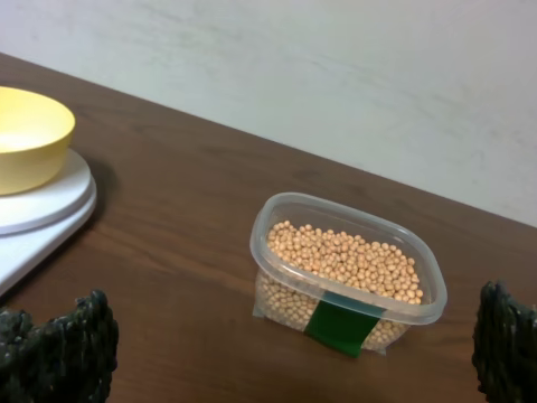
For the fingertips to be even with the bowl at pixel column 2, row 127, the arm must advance 24.9 centimetres.
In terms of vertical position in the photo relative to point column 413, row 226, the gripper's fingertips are further down.
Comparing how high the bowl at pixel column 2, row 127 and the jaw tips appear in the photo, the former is higher.
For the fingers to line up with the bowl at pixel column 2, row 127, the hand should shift 26.0 centimetres to the left.
